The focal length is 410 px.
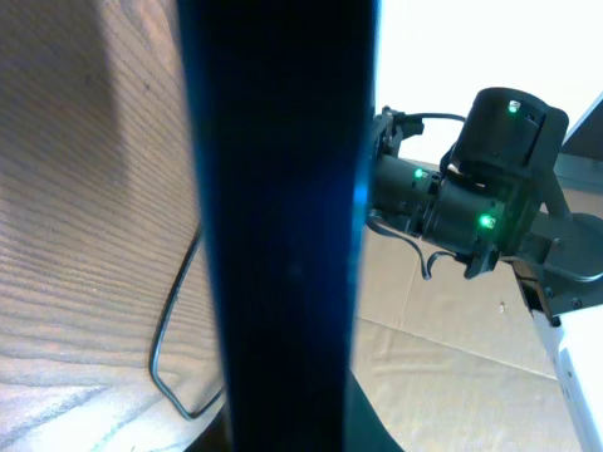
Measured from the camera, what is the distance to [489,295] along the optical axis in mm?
858

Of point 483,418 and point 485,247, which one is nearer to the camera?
point 485,247

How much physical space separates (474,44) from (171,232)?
53.9 cm

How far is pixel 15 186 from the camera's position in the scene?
0.525ft

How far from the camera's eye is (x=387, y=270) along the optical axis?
93.0 cm

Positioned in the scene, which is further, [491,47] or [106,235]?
[491,47]

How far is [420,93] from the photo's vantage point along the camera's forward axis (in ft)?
2.455

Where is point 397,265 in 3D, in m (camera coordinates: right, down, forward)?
(0.218, 0.090, 0.926)

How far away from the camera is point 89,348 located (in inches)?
8.90

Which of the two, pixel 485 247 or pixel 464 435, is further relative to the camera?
pixel 464 435

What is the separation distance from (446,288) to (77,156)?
32.82 inches

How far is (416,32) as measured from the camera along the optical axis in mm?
609

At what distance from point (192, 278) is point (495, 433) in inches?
30.02

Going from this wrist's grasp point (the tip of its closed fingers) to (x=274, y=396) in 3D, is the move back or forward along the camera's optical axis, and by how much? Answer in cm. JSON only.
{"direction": "back", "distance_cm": 3.9}

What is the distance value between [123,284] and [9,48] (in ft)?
0.446

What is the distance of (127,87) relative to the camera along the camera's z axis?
0.201m

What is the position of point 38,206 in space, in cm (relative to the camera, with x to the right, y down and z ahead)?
(-11.1, -0.8, 17.2)

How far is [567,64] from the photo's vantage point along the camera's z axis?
1.872ft

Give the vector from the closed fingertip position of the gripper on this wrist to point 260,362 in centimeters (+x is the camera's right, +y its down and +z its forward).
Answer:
(-0.5, -1.6, -4.1)

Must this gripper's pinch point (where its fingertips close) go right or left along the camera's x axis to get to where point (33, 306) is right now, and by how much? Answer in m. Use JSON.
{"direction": "left", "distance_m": 0.121}

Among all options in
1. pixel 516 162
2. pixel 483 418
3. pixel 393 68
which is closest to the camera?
pixel 516 162

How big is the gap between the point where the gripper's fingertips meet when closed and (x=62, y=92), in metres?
0.151

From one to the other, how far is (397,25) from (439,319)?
0.589 meters

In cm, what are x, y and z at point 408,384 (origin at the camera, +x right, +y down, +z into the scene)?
(22.8, 33.7, 86.1)

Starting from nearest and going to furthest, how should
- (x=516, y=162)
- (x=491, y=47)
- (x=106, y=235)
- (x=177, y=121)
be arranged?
(x=106, y=235) → (x=177, y=121) → (x=516, y=162) → (x=491, y=47)

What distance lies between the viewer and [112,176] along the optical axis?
0.681 feet

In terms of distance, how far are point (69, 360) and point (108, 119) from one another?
12.7 cm
